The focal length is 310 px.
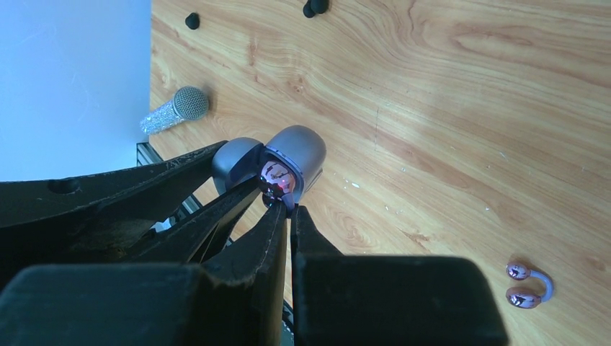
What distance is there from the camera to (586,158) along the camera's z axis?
179mm

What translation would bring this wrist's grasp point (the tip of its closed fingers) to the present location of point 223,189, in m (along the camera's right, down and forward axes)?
(-0.032, -0.009, 0.000)

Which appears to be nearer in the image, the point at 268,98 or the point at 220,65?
the point at 268,98

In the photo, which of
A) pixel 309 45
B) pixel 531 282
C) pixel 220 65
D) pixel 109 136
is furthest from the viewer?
pixel 109 136

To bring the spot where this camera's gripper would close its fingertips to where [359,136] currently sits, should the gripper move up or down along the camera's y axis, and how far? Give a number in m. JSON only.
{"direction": "up", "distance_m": 0.050}

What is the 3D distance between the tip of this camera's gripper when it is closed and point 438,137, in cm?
14.9

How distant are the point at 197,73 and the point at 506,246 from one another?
0.461 metres

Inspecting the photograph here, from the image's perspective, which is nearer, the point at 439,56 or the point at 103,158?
the point at 439,56

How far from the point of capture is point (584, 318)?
193 millimetres

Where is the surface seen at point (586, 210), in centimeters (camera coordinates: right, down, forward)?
(17.0, 2.4, 18.3)

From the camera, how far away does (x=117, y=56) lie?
2.039ft

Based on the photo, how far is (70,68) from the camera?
58.0 cm

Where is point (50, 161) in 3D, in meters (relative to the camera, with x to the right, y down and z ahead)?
(-0.526, -0.021, 0.638)

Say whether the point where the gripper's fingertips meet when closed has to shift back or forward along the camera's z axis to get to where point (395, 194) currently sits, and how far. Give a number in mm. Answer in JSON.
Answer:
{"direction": "forward", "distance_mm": 123}

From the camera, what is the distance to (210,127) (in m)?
0.486

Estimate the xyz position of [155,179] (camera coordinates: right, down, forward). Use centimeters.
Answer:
(-6.3, 0.4, 13.2)

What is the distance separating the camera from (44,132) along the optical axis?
60.6cm

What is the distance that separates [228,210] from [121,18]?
0.637m

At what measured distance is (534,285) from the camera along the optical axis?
0.681ft

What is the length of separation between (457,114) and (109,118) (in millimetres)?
703

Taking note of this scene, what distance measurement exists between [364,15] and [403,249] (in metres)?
0.207

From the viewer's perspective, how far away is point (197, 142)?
524mm

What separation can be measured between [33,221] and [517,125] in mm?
252

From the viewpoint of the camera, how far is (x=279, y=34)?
340 mm

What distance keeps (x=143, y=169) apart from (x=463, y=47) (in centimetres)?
21.6

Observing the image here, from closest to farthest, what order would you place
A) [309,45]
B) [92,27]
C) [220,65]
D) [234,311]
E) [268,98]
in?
[234,311] → [309,45] → [268,98] → [220,65] → [92,27]

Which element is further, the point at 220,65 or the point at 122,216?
the point at 220,65
